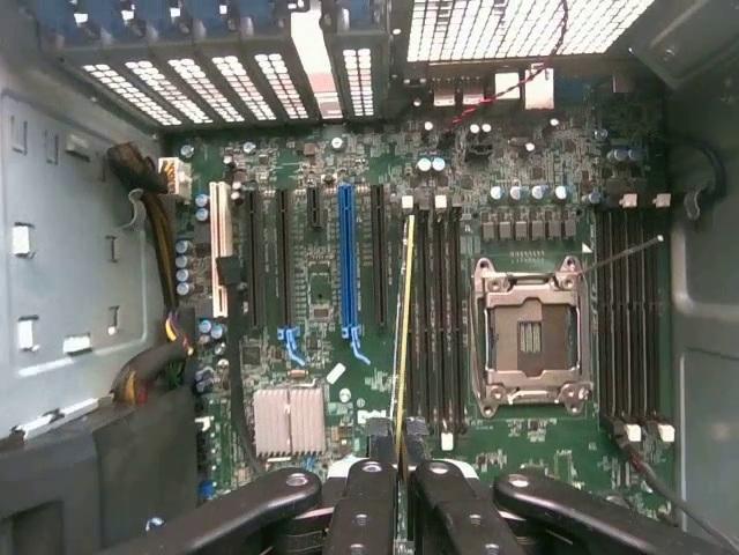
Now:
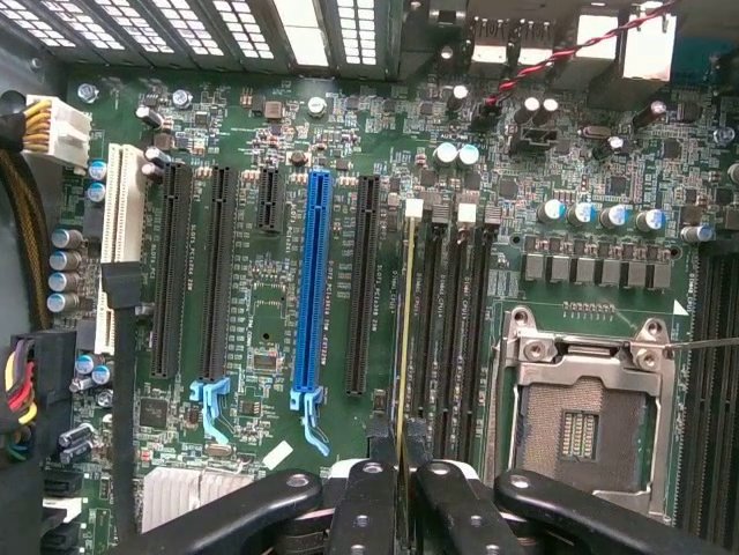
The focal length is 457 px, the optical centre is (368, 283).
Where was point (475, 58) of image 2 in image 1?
[435, 103]
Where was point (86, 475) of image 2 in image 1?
[210, 402]
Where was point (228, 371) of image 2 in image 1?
[297, 322]
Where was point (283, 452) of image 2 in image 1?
[339, 371]
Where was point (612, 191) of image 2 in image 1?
[534, 177]
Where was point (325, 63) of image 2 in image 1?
[340, 115]
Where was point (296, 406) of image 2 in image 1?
[346, 335]
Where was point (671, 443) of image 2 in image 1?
[591, 336]
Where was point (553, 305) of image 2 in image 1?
[504, 255]
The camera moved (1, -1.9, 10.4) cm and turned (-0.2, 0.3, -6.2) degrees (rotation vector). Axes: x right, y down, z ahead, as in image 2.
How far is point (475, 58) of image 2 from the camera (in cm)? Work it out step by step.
In image 1: (435, 103)
Lens distortion: small
Without the rotation = (435, 103) rotated by (0.2, -0.3, 6.2) degrees = (452, 109)
Parallax in y = 109 - 58 = 51 px
Pixels from centre = 109 - 283 = -174 px
Depth = (focal length * move down - pixels from centre * move ahead) / parallax = (457 * (-1.9) - (-174) * 10.4) / 51 = (-868.3 - (-1809.6)) / 51 = 941.3 / 51 = 18.5 cm
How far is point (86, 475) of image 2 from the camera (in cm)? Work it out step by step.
In image 1: (210, 402)
Lens distortion: small
Without the rotation = (210, 402) rotated by (0.2, -0.3, 6.2) degrees = (196, 383)
Parallax in x = 196 - 86 = 110 px
Pixels from centre = 196 - 368 = -172 px
Depth = (focal length * move right - pixels from centre * move ahead) / parallax = (457 * 1 - (-172) * 10.4) / 110 = (457 - (-1788.8)) / 110 = 2245.8 / 110 = 20.4 cm
